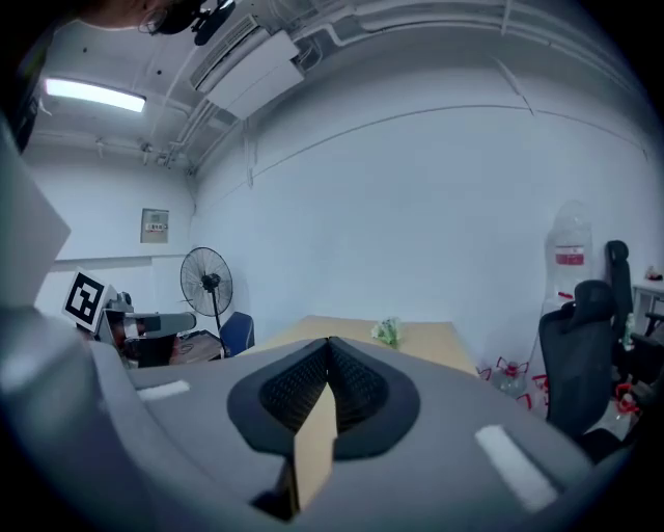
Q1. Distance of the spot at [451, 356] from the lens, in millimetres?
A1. 472 mm.

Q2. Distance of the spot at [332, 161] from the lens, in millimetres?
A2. 1129 mm.

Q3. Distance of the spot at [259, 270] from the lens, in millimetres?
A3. 1515 mm.

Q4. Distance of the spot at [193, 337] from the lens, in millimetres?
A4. 2131 mm.

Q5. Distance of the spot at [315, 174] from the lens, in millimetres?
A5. 1199 mm.

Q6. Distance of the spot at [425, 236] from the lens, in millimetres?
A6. 856 mm.

